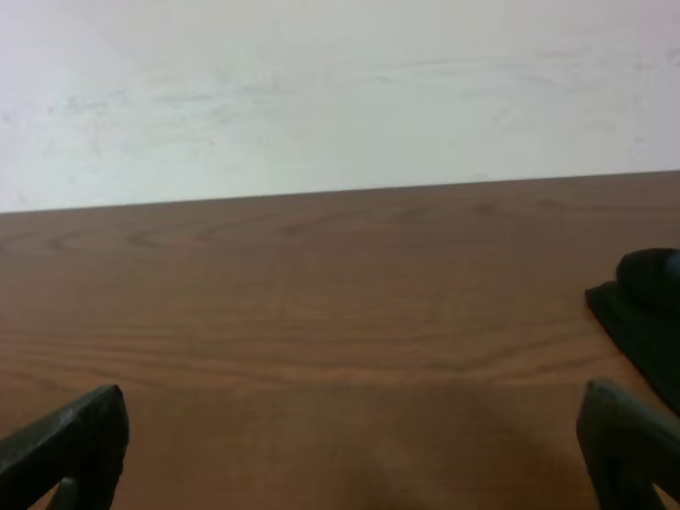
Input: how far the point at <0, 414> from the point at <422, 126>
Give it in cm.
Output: 48.5
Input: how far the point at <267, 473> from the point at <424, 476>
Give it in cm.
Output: 9.1
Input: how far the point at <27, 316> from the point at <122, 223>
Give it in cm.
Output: 18.7
